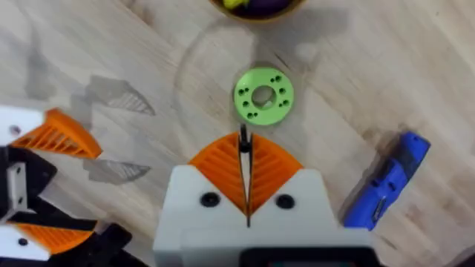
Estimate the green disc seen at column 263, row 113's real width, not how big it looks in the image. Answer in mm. 88 millimetres
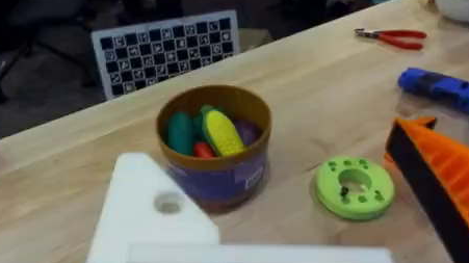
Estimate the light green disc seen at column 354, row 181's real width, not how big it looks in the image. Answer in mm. 89 millimetres
